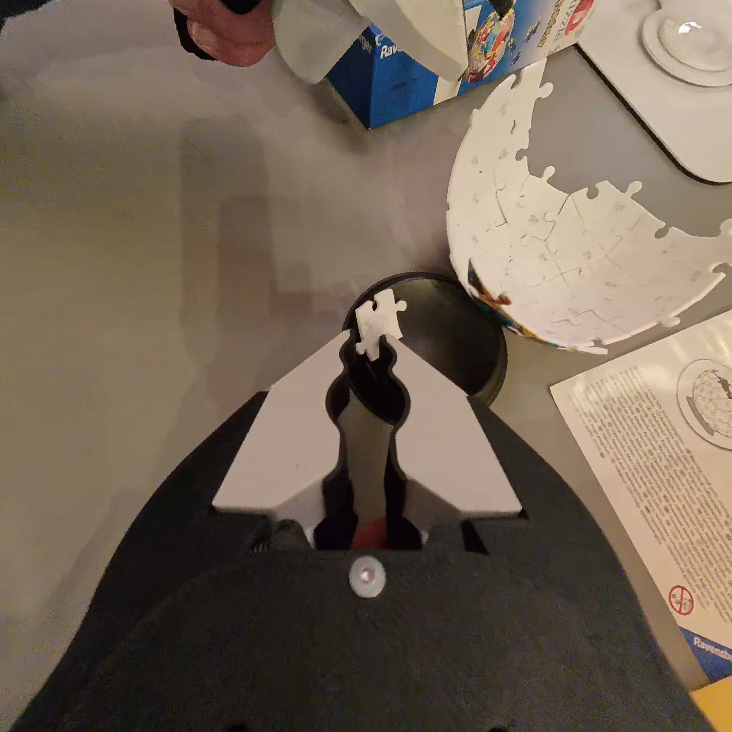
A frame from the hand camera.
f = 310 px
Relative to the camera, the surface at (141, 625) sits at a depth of 4.4 cm.
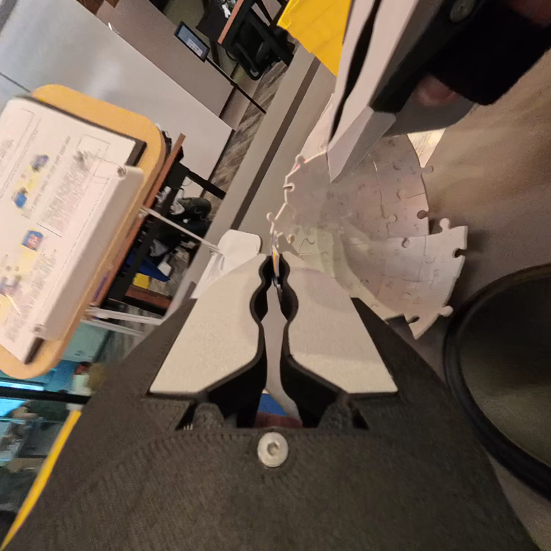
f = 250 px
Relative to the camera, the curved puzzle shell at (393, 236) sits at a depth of 16.6 cm.
